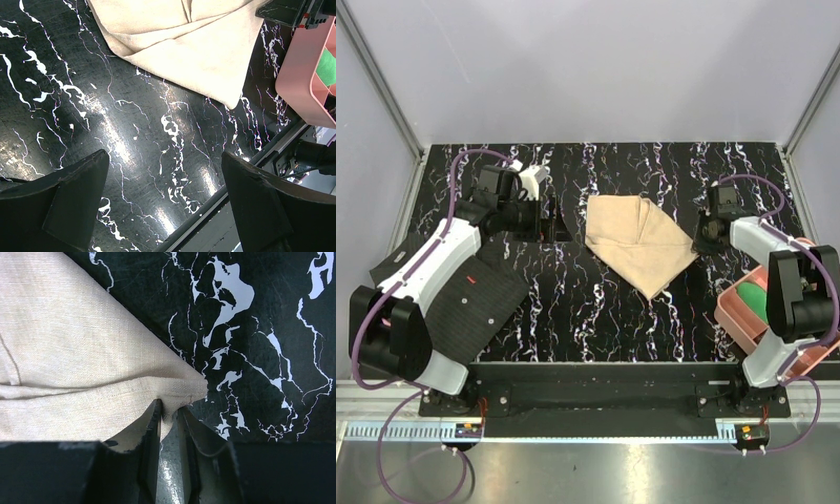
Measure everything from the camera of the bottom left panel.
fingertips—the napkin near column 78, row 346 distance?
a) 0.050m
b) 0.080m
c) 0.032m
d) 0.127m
b) 0.080m
